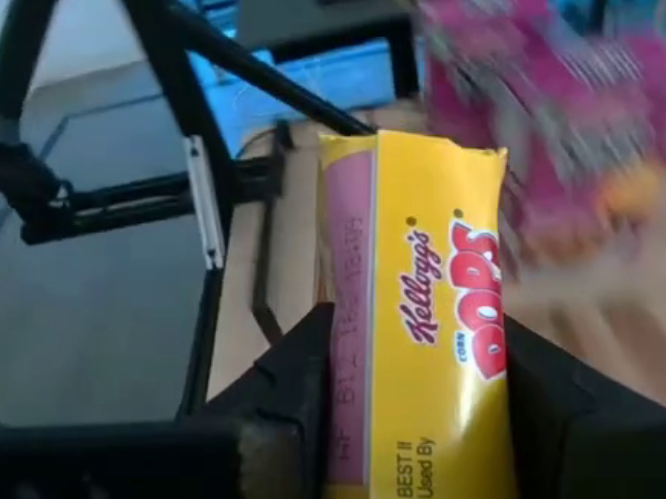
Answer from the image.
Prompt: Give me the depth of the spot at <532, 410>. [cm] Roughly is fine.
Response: 7cm

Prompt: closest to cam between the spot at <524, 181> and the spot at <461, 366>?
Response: the spot at <461, 366>

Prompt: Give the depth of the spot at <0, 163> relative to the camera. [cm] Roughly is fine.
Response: 59cm

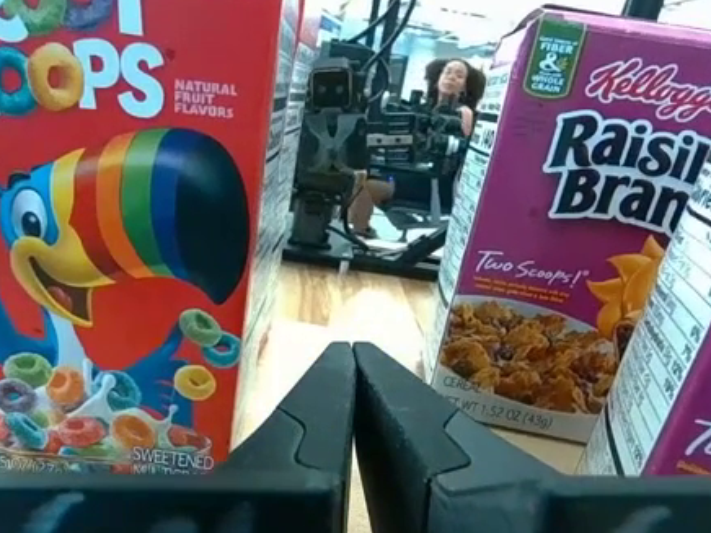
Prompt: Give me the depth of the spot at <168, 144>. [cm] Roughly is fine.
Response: 9cm

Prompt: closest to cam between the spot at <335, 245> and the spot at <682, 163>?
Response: the spot at <682, 163>

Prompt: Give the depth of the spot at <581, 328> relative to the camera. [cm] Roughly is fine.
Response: 17cm

